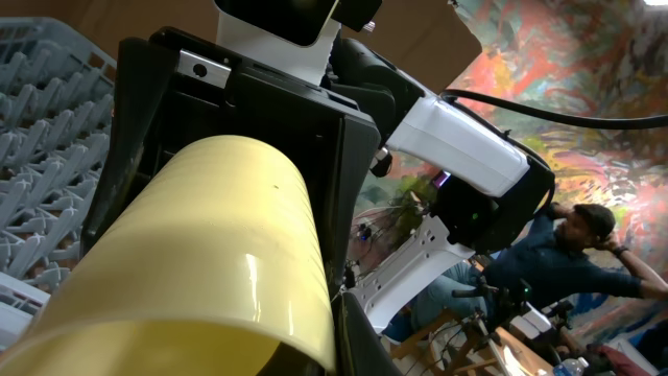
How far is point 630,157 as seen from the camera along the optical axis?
265.3 centimetres

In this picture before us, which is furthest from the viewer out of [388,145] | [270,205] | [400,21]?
[400,21]

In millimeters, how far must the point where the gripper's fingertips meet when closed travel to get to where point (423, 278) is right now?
379

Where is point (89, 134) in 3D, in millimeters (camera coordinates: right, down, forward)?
(-421, -93, 574)

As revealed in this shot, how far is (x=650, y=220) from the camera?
2891 mm

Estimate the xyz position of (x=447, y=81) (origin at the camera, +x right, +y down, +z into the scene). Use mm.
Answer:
(287, -272, 861)

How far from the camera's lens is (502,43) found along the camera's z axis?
2218 mm

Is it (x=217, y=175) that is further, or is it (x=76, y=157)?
(x=76, y=157)

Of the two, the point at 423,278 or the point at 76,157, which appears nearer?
the point at 423,278

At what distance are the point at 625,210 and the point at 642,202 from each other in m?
0.139

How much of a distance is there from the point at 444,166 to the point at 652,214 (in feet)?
12.001

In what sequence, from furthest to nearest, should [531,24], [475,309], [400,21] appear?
[531,24]
[475,309]
[400,21]

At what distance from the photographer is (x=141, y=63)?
117mm

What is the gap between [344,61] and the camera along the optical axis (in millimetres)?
240

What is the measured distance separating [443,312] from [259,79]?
1.838 meters

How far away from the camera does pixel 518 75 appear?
90.88 inches

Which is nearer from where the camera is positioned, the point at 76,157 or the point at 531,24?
the point at 76,157

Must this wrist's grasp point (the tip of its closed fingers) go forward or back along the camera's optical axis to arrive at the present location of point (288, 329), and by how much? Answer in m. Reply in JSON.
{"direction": "back", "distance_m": 0.037}

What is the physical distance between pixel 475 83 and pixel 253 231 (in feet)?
8.331

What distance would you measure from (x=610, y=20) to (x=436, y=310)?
2.207 m

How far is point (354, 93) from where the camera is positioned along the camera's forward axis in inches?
8.81

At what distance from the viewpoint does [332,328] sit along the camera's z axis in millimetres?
73

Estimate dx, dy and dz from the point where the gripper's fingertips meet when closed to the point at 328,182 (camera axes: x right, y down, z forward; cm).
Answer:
(-0.2, -3.6, 3.9)

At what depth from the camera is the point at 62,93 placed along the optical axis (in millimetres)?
558

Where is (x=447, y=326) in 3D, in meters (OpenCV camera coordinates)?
(0.595, 0.729, 1.779)

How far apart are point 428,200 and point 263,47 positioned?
2.564m

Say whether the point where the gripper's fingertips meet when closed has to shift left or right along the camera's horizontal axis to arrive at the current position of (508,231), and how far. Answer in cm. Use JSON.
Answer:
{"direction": "right", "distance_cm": 20.0}
